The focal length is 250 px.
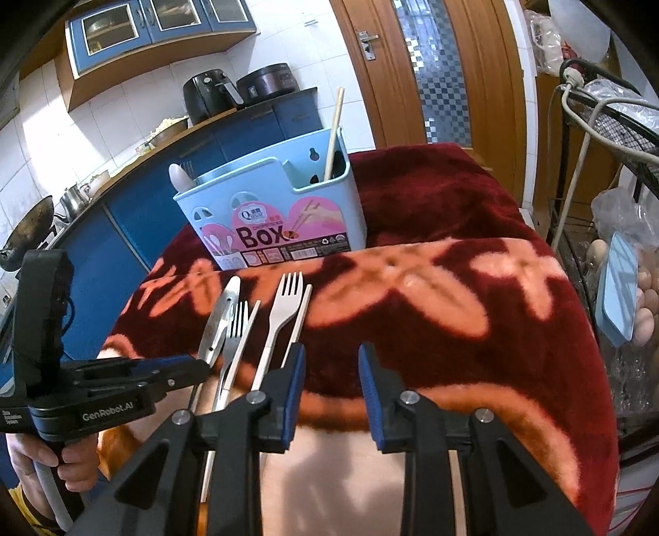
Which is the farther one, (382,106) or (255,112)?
(382,106)

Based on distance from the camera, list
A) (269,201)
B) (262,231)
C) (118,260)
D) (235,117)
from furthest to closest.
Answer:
1. (235,117)
2. (118,260)
3. (262,231)
4. (269,201)

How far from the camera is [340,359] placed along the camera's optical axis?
0.539 ft

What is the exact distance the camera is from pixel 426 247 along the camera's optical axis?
214mm

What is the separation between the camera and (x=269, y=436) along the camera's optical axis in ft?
0.215

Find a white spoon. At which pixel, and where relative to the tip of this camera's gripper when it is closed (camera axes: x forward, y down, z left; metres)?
[179,177], offset (0.080, -0.148, 0.156)

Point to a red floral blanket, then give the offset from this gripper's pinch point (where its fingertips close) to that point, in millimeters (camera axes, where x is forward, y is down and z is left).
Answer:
[453,289], offset (46, -34, -92)

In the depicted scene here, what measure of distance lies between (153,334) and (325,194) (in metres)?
0.254

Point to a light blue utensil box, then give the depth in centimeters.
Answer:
[272, 215], 22.6 centimeters

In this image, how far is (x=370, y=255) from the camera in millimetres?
229

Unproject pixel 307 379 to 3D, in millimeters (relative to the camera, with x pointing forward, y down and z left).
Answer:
(161, 63, 15)

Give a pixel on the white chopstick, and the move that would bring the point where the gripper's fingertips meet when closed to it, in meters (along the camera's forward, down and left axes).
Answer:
(301,318), offset (0.066, -0.012, 0.024)

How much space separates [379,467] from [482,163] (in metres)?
1.454

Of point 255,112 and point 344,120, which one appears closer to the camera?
point 255,112

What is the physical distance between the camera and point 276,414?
0.242ft

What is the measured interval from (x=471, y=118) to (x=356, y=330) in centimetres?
134.1

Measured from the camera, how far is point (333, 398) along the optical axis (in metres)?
0.146

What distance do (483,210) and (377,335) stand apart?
0.188 metres

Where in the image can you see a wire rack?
(610,124)

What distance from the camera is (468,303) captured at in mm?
163

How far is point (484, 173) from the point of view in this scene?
0.925ft

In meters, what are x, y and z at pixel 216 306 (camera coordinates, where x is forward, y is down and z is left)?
(0.232, 0.020, 0.112)
